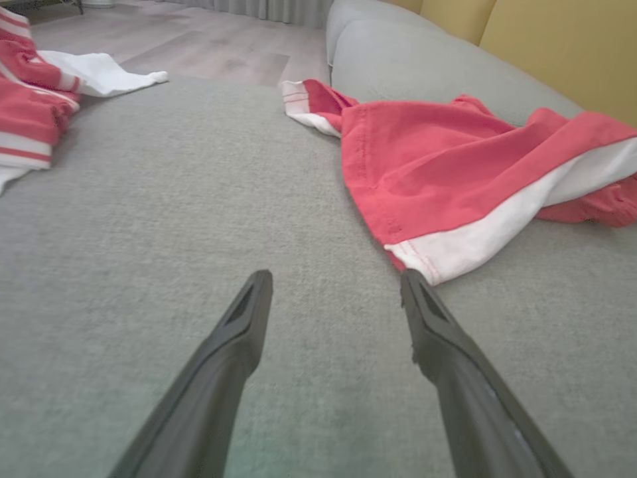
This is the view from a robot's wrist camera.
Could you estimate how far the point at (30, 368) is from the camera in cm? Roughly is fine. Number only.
12
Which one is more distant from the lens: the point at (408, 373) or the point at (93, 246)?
point at (93, 246)
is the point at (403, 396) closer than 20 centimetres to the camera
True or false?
True.
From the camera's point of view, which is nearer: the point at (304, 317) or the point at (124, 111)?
point at (304, 317)
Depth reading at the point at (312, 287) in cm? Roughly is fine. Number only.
15
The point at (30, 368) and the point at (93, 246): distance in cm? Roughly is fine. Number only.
6
